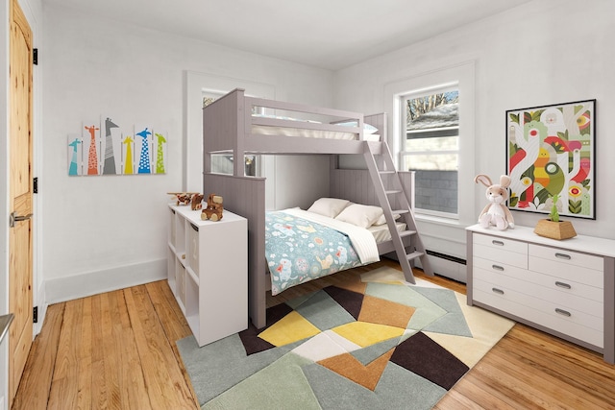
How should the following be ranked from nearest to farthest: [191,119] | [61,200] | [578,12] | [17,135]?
[17,135] < [578,12] < [61,200] < [191,119]

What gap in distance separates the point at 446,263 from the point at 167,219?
300cm

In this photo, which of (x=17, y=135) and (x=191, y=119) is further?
(x=191, y=119)

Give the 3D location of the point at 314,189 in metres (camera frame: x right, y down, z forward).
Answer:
(0.10, -0.22, 4.59)

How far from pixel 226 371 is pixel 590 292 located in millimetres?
2322

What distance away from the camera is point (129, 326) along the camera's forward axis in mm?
2455

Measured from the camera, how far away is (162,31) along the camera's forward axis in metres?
3.30

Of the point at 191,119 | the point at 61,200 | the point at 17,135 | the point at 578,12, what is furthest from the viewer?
the point at 191,119

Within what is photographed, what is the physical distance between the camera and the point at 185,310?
249 cm

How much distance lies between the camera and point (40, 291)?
2691 millimetres

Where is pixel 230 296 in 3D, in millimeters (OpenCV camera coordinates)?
(-537, 634, 2262)

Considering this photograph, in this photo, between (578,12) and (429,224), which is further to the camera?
(429,224)

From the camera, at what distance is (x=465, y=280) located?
3.35 meters

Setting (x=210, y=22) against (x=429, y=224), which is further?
(x=429, y=224)

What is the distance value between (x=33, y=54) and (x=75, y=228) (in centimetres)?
147

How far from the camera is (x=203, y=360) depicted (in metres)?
2.01

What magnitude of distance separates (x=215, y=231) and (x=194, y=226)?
0.25 metres

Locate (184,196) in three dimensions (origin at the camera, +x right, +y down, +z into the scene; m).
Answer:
(-1.16, -0.08, 3.09)

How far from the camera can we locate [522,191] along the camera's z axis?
287 cm

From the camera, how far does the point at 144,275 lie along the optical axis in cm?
335

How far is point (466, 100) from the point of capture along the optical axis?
3223mm

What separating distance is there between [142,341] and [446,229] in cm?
299

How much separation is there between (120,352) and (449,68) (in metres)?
3.75
